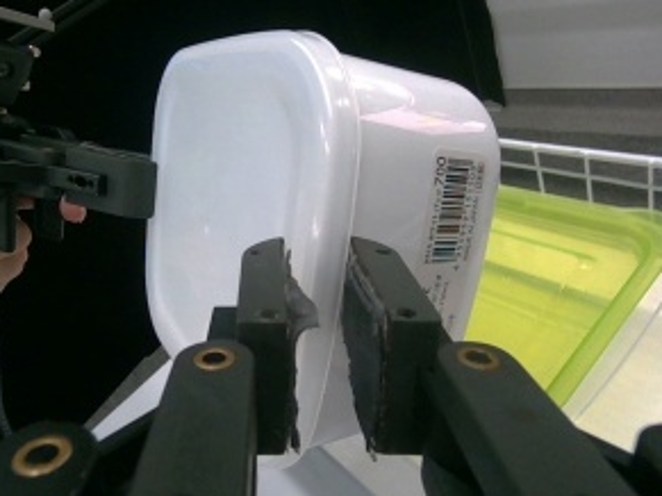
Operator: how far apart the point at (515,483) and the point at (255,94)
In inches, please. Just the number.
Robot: 5.0
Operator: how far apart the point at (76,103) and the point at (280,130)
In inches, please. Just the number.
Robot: 43.9
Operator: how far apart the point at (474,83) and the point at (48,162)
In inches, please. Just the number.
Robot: 55.5
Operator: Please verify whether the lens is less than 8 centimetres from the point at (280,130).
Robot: no
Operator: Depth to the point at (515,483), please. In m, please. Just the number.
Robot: 0.052
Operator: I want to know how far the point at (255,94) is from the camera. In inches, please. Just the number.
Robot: 5.8
